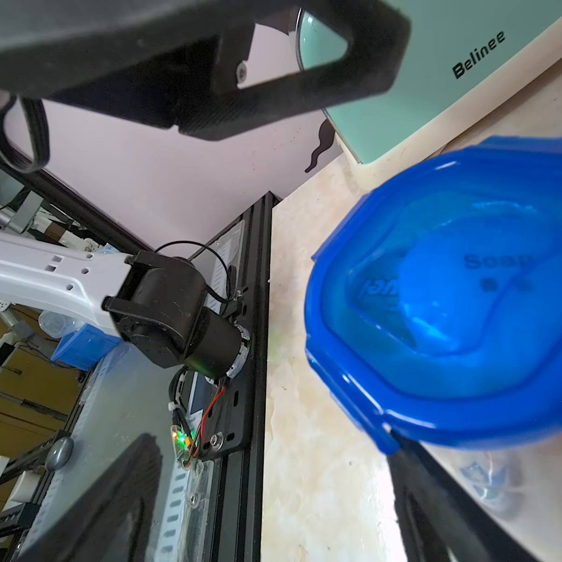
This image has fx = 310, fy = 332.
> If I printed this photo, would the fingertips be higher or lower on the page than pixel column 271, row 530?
higher
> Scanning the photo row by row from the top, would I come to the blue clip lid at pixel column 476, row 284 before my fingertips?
yes
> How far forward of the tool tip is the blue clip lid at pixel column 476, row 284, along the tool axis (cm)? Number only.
1.5
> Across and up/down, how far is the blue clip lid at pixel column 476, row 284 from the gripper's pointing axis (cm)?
5.7 right; 4.5 up
